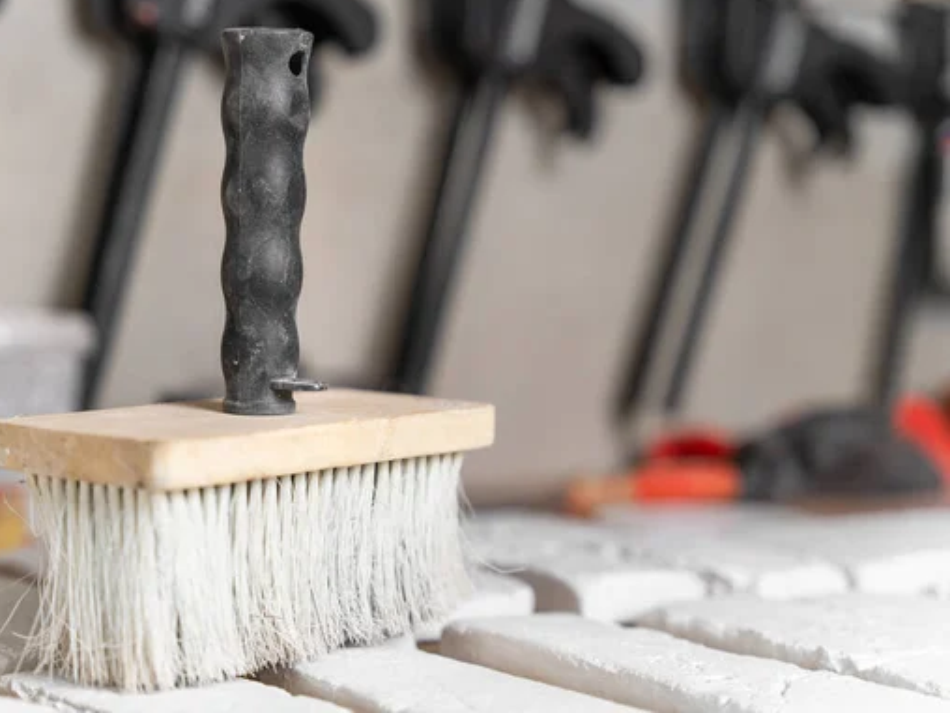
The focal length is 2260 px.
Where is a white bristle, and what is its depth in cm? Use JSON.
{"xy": [242, 571], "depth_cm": 70.1}
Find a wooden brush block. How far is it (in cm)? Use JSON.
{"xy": [236, 438], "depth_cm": 67.6}
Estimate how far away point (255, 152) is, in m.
0.725
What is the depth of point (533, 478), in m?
1.358
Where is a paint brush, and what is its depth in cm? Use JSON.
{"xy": [245, 466], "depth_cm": 68.1}
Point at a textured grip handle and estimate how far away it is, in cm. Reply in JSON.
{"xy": [262, 216], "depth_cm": 72.6}
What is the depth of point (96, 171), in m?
1.121
